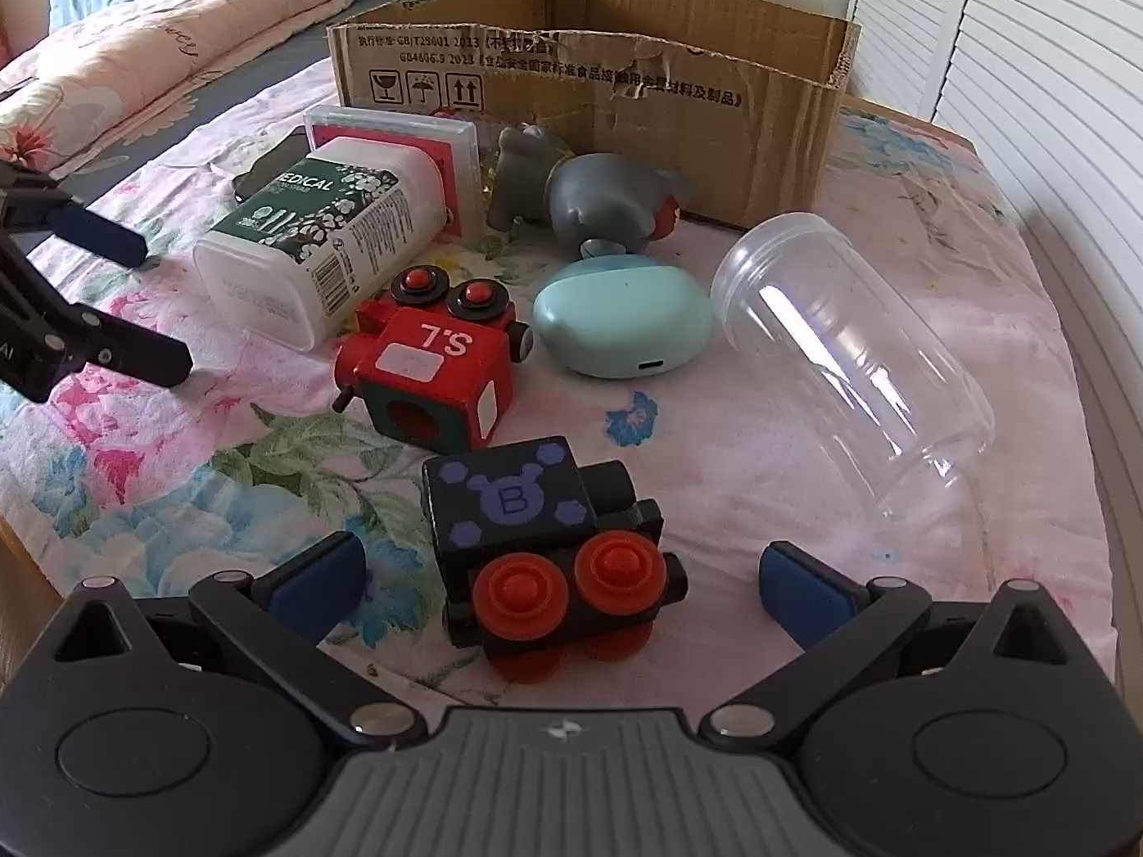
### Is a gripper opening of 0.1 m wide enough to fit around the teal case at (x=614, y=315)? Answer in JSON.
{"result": true}

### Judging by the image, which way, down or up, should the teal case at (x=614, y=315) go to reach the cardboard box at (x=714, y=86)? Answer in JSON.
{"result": "up"}

